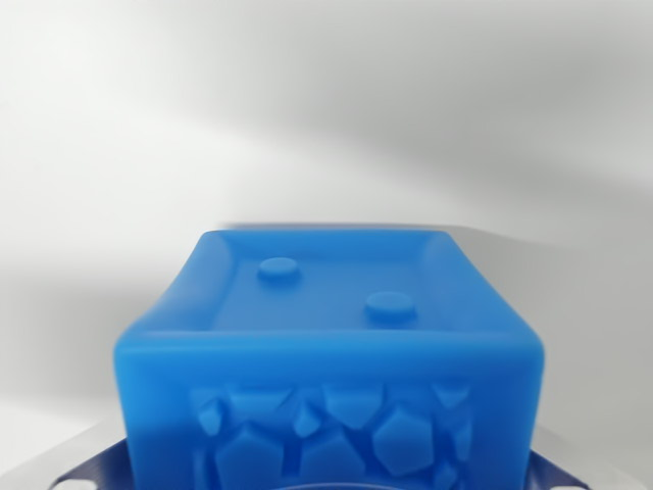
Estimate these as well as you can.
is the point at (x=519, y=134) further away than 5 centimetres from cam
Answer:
yes
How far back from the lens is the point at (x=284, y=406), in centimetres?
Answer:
7.2 centimetres
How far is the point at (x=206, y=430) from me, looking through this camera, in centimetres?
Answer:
7.2 centimetres
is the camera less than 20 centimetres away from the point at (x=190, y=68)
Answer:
yes
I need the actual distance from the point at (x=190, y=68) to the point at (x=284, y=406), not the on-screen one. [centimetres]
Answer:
7.5 centimetres
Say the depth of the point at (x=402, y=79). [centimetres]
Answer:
11.1 centimetres
